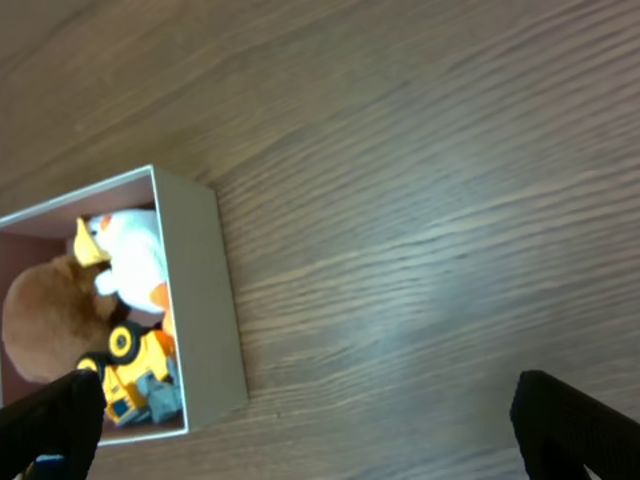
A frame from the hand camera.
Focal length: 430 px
Tell me the distance between the camera and the spot at 351,302.

13.9 inches.

Along the viewing direction, how far away is the spot at 594,106?

12.5 inches.

distance camera the spot at 603,176

12.2 inches.

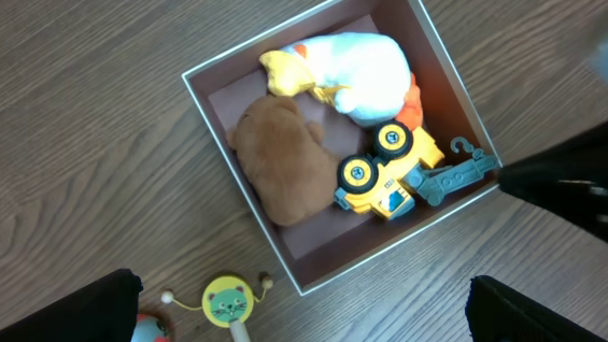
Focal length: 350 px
Tell me the distance between the camera and the spot at 272,55.

11.7 inches.

Along the viewing direction, how far away is the spot at 299,245?

14.1 inches.

distance camera the spot at 439,200

11.6 inches.

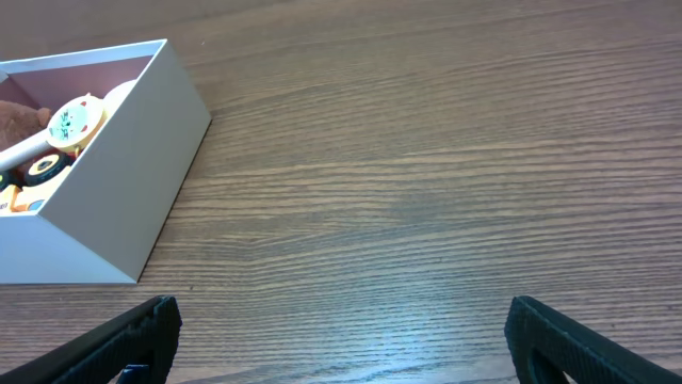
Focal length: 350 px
Tell me the distance between the camera and the spot at 358,335.

8.2 inches.

Along the viewing direction, how far away is the spot at 458,346?

7.7 inches.

distance camera the spot at 481,194

10.1 inches.

